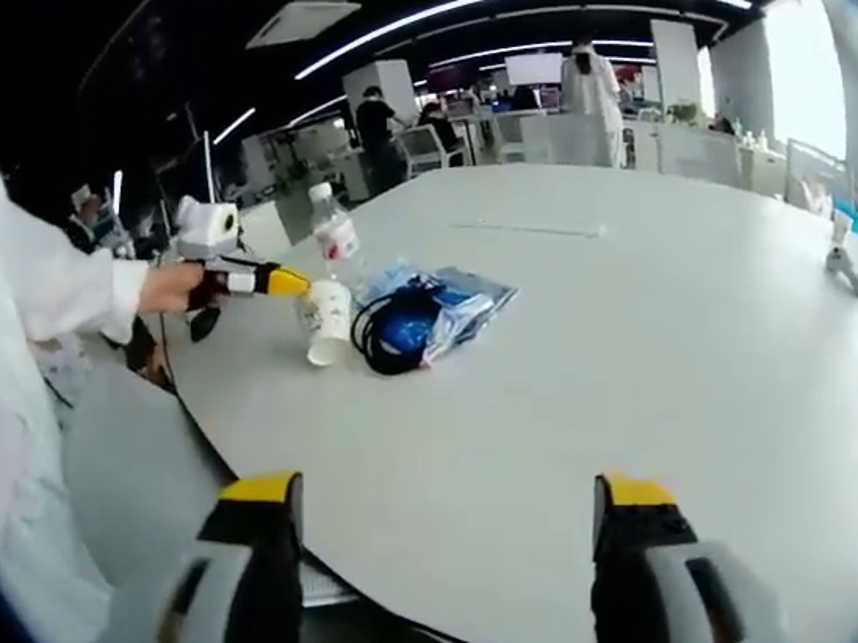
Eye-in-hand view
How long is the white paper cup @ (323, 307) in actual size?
4.0 in
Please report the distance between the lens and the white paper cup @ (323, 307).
14.3 in
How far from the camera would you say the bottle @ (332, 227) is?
17.4 in
